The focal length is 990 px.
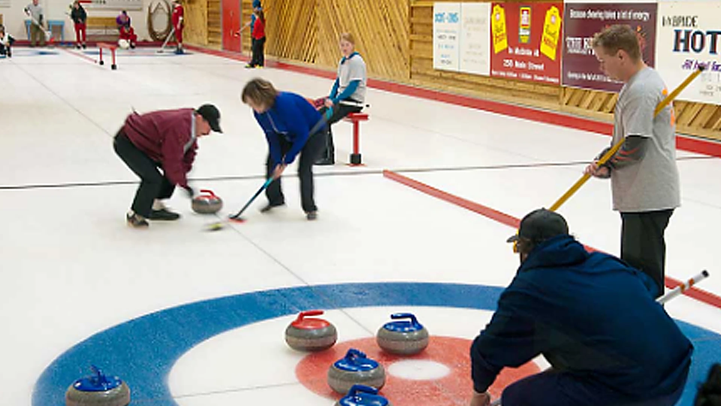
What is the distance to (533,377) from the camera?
334 cm

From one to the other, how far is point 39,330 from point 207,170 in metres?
5.30

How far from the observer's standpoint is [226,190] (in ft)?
31.0

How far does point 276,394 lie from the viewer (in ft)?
14.8

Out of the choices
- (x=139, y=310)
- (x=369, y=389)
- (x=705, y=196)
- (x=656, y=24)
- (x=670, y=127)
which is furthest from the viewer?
(x=656, y=24)

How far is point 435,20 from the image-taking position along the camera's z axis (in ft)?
57.7

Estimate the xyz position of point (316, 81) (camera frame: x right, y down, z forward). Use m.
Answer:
(-0.95, -2.61, 21.27)

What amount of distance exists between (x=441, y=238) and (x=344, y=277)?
4.22 feet

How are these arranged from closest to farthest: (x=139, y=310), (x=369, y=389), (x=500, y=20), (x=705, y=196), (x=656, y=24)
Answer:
(x=369, y=389) < (x=139, y=310) < (x=705, y=196) < (x=656, y=24) < (x=500, y=20)

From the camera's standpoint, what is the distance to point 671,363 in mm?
3115

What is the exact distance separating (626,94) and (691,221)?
3.62 metres

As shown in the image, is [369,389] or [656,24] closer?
[369,389]

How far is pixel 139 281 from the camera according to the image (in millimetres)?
6375

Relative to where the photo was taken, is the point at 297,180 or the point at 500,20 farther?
the point at 500,20

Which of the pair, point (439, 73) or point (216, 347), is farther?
point (439, 73)

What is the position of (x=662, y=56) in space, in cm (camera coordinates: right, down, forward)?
(370, -179, 1214)

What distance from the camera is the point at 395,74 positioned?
64.0ft

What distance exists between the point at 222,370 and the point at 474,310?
164cm

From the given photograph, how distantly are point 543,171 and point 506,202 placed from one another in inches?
66.4

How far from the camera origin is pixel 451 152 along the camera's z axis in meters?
11.7

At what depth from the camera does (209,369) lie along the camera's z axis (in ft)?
15.7

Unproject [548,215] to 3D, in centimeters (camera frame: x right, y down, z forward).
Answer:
(62, 4, 328)

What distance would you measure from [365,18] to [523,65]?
5946 mm
